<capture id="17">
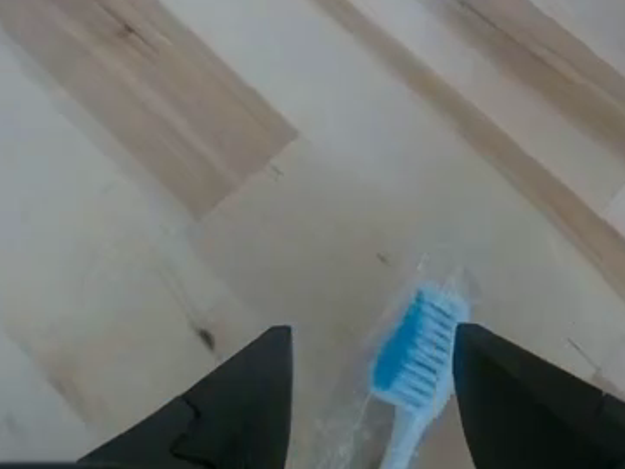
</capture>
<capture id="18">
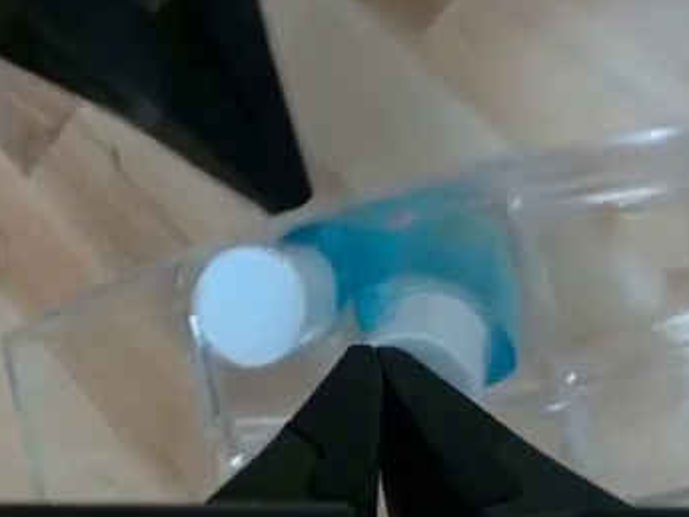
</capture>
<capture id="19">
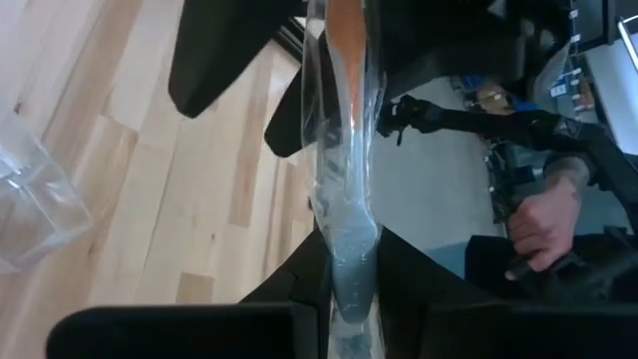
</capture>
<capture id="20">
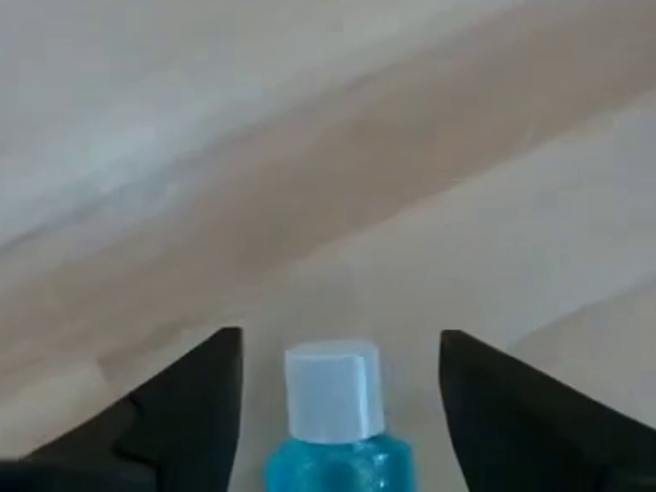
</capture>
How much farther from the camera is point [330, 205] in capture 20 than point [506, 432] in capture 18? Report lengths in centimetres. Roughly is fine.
7

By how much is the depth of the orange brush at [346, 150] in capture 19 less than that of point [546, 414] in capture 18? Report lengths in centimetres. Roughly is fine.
11

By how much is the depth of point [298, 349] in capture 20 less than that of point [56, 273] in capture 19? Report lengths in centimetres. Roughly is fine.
15

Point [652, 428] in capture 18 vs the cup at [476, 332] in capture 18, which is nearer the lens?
cup at [476, 332] in capture 18

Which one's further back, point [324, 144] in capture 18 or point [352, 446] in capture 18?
point [324, 144] in capture 18

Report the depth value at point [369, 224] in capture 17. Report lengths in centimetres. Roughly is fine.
15

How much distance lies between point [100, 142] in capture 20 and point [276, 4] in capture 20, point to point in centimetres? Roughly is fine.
6

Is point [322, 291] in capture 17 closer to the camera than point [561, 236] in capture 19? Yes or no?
Yes.

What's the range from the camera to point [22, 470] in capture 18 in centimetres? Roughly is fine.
26

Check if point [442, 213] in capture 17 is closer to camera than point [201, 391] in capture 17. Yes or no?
No.

